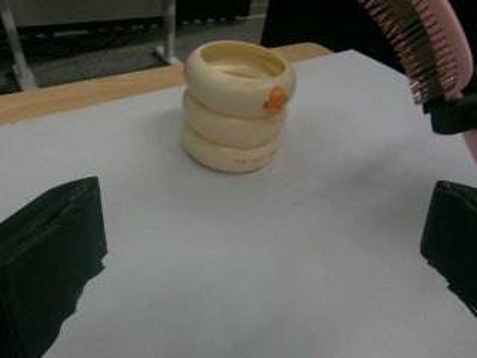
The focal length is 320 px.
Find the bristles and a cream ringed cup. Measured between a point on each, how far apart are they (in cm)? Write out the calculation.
Bristles: at (409, 45), depth ≈ 18.9 cm
Cream ringed cup: at (237, 105), depth ≈ 26.7 cm
Gap across the image ≈ 10.1 cm
Depth gap = 26.7 - 18.9 = 7.8 cm
Total distance = sqrt(gap across the image^2 + depth gap^2) = sqrt(10.1^2 + 7.8^2) = 12.8 cm
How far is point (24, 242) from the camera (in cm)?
6.1
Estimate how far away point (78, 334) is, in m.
0.197
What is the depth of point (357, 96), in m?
0.493
